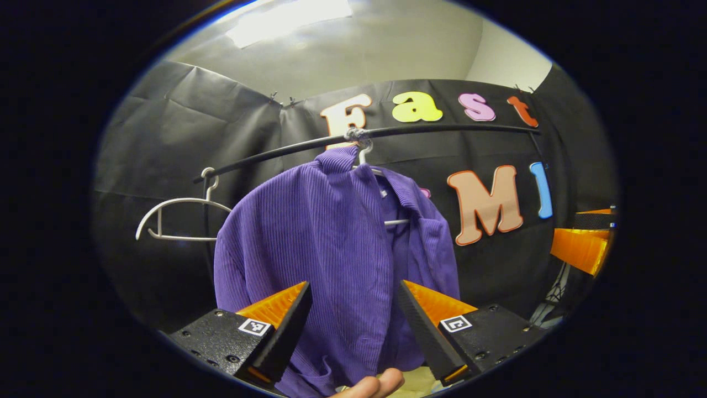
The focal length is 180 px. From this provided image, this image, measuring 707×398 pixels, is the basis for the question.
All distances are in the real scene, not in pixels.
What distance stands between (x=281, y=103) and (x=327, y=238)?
3.721 ft

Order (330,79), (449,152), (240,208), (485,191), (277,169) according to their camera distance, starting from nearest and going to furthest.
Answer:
1. (240,208)
2. (485,191)
3. (449,152)
4. (277,169)
5. (330,79)

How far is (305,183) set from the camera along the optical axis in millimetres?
185

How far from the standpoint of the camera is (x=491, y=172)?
503 mm

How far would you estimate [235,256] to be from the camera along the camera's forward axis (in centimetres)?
13.8

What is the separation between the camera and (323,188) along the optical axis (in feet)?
0.609

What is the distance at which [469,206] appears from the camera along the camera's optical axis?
0.503 metres

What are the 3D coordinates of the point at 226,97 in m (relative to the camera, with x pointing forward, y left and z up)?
(0.486, 0.561, 0.519)

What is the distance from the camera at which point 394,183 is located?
0.241m

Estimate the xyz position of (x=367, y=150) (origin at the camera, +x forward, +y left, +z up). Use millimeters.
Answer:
(274, -22, 93)

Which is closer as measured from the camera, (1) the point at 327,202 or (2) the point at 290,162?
(1) the point at 327,202

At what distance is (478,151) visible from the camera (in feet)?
1.765

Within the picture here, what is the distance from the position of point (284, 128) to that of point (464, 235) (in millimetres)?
1031

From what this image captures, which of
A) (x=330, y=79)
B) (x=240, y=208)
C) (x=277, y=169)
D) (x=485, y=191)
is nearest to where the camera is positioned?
(x=240, y=208)

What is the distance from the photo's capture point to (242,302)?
0.122 metres

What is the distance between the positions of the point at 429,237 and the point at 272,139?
0.833 m

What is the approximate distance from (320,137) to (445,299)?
83.7 centimetres

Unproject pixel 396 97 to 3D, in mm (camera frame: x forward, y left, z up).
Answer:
(698, -209, 570)

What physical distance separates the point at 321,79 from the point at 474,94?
1.004m

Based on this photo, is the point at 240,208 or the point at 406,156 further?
the point at 406,156

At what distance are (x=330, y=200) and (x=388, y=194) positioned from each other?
11.8 cm

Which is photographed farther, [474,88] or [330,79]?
[330,79]

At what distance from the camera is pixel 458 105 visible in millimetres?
616
